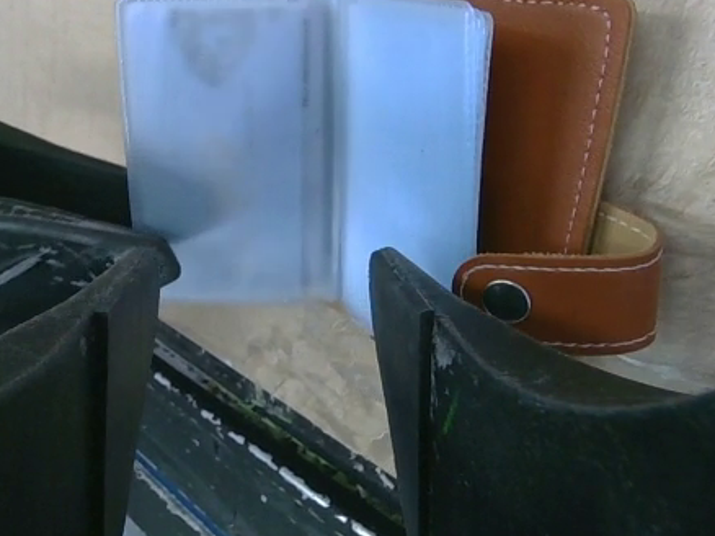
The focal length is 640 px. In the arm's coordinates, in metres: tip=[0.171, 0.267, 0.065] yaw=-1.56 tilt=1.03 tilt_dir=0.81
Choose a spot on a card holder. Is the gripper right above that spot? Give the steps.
Card holder: pixel (296, 118)
Spot straight below the gripper: (368, 229)
Error right in the picture: about -0.023 m
Error up in the picture: about 0.027 m
Picture right, in the arm's axes = (cos(yaw), sin(yaw)) = (cos(-1.56), sin(-1.56)) = (0.011, -1.000)
Picture up, in the arm's axes = (-sin(yaw), cos(yaw)) = (1.000, 0.011)
Move = error right * picture right + error up * picture up = -0.023 * (0.011, -1.000) + 0.027 * (1.000, 0.011) = (0.027, 0.023) m
Goal = tip + move = (0.171, 0.267) + (0.027, 0.023) = (0.198, 0.290) m
Length of the move = sqrt(0.027^2 + 0.023^2) = 0.035 m
Lined up (within 0.02 m)? 0.035 >= 0.02, so no
